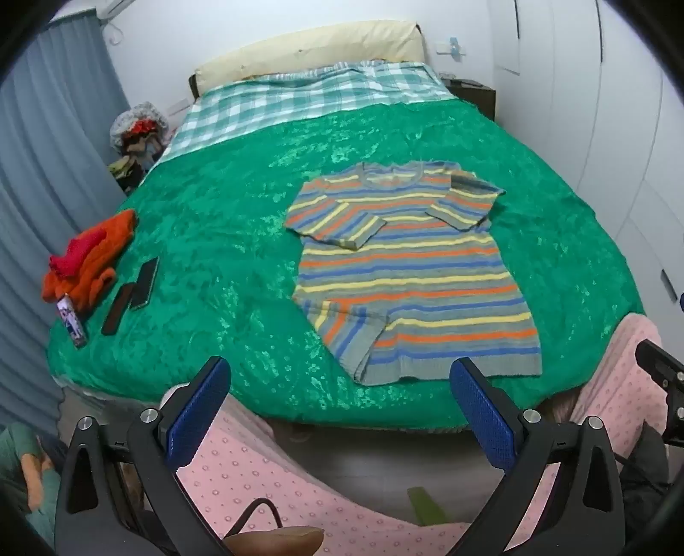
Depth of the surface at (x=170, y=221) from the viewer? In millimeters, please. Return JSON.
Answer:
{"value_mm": 679}
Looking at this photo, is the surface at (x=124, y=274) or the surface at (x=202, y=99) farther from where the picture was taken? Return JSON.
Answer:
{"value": "surface at (x=202, y=99)"}
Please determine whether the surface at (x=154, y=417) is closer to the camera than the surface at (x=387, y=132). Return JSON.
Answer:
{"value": true}
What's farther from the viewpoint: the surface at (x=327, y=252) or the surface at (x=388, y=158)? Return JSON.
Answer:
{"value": "surface at (x=388, y=158)"}
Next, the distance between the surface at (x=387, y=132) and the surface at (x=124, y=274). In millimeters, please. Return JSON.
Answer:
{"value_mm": 937}
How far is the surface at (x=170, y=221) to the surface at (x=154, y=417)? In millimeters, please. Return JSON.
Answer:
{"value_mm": 802}
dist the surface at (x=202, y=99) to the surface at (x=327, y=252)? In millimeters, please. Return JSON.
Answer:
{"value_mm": 1770}
